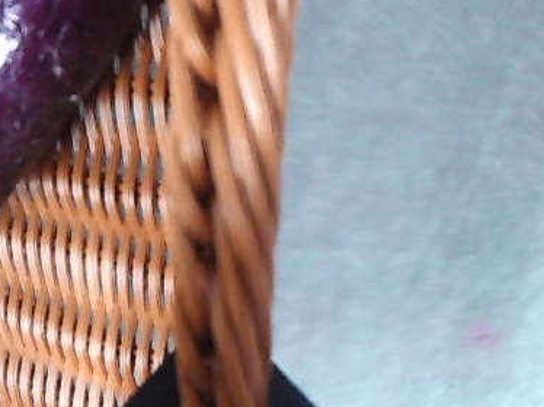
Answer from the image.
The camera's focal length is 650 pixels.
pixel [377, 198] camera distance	247 mm
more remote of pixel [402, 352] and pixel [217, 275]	pixel [402, 352]
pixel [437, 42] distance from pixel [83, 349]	156 mm
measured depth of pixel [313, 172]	250 mm
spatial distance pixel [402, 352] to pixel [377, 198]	61 mm
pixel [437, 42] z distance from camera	234 mm
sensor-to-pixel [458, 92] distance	235 mm
